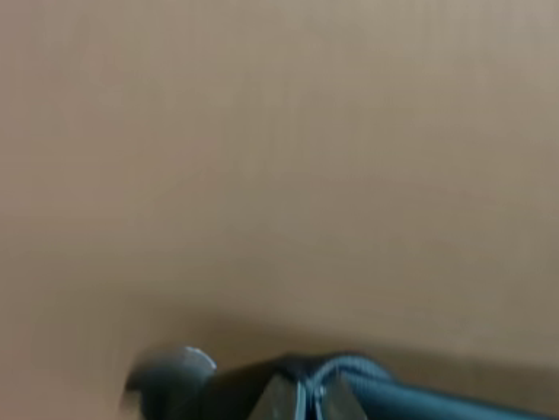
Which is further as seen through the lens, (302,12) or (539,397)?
(539,397)

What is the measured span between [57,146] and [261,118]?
162mm

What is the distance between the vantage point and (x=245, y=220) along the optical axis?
0.43 m

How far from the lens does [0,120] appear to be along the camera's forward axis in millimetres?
370

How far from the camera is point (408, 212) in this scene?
424mm

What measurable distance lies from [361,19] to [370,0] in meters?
0.01

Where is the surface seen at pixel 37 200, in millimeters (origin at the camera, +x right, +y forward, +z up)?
(-202, 410, 8)

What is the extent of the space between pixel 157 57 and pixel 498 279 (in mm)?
383

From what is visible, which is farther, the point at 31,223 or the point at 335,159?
the point at 31,223

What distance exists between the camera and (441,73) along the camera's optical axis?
0.35 m

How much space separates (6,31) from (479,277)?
0.46 m

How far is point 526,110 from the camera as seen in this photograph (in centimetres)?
37.0

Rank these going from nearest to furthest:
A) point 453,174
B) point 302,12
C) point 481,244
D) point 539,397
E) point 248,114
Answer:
point 302,12
point 248,114
point 453,174
point 481,244
point 539,397

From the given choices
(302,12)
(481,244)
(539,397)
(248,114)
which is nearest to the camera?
(302,12)

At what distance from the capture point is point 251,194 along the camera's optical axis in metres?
0.41

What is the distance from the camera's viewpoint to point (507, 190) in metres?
0.41

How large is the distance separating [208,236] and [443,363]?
1.053ft

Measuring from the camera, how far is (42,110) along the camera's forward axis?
0.37 metres

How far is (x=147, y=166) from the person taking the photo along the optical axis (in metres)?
0.39

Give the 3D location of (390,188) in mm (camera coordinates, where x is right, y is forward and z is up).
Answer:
(98, 410, 19)

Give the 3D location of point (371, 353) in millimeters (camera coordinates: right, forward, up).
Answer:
(106, 532, -163)

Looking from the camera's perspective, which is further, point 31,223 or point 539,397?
point 539,397

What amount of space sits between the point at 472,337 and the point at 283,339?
215 millimetres
